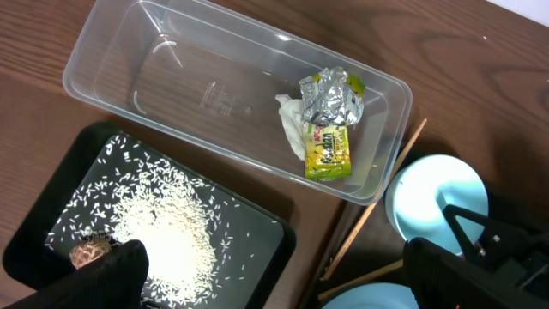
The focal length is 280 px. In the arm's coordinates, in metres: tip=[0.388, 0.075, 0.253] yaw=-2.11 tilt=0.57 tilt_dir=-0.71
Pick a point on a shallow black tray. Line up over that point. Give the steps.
Shallow black tray: at (37, 265)
Going straight down, the gripper lands at: (253, 203)
Error right in the image ≈ -0.245 m
Error up in the image ≈ -0.071 m
Image right, in the arm's axes = (cos(yaw), sin(yaw)) = (cos(-2.11), sin(-2.11)) = (-0.513, -0.858)
Image up, in the arm's axes = (-sin(yaw), cos(yaw)) = (0.858, -0.513)
Move = error right × image right + error up × image up = -0.245 × (-0.513, -0.858) + (-0.071) × (0.858, -0.513) = (0.065, 0.247) m
Goal = tip + move = (0.388, 0.075) + (0.065, 0.247) = (0.453, 0.322) m
Length of the move = √(0.065² + 0.247²) = 0.255 m
Lined up before the move (within 0.02 m)? 0.255 ≥ 0.02, so no
